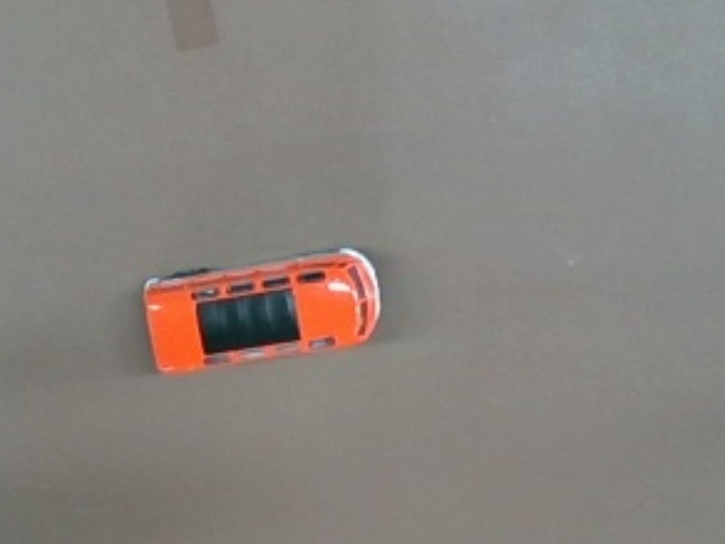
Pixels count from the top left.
Query: The bus at pixel (x=261, y=314): less than 36 cm from camera?
Result: no
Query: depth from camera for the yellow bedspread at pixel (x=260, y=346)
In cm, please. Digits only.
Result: not in this picture
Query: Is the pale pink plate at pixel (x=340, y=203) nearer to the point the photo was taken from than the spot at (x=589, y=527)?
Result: not found
